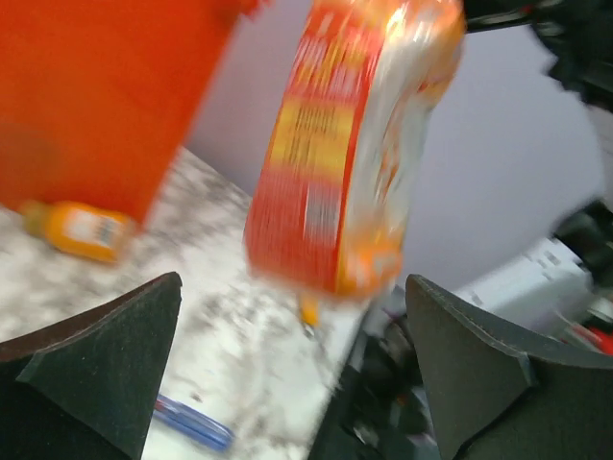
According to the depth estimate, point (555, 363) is 6.2 cm from the camera.
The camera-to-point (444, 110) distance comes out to 67.8 cm.
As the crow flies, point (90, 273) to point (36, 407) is 45.5 cm.
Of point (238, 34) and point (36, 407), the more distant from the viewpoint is point (238, 34).
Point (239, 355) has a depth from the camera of 49.1 cm.
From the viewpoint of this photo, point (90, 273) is 46.8 cm away.
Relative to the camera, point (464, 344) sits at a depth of 9.4 cm.
